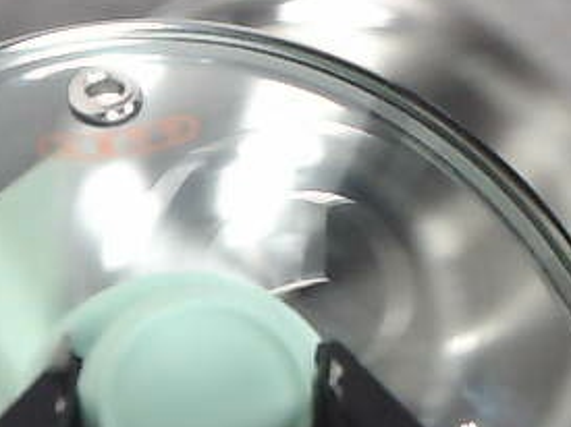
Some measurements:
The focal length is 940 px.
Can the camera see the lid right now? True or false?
True.
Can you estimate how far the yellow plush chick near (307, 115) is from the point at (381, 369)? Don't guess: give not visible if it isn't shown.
not visible
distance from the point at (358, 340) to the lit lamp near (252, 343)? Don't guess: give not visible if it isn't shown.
not visible
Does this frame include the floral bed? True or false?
False.
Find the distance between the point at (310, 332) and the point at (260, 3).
21.1 cm.
